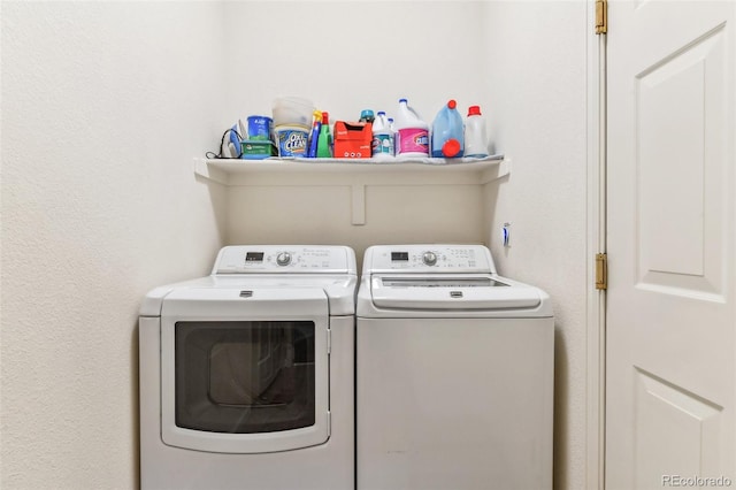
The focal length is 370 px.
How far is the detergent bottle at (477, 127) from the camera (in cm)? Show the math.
Edge pixels: (476, 105), (476, 157)
Actual size ≈ 26.1 cm
Size in the image = 157 - 105 = 52 px
Distance from the camera = focal length × actual size / size in the image = 370 × 26.1 / 52 = 185.7 cm
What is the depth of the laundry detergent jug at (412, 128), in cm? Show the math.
Edge pixels: (406, 98), (406, 157)
Actual size ≈ 28.9 cm
Size in the image = 157 - 98 = 59 px
Distance from the camera = focal length × actual size / size in the image = 370 × 28.9 / 59 = 181.2 cm
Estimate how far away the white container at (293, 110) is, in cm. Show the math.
Edge pixels: (272, 112), (313, 112)
Actual size ≈ 20.8 cm
Size in the image = 313 - 272 = 41 px
Distance from the camera = focal length × actual size / size in the image = 370 × 20.8 / 41 = 187.7 cm
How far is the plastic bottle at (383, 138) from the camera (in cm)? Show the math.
Edge pixels: (383, 111), (383, 158)
Actual size ≈ 23.8 cm
Size in the image = 158 - 111 = 47 px
Distance from the camera = focal length × actual size / size in the image = 370 × 23.8 / 47 = 187.4 cm
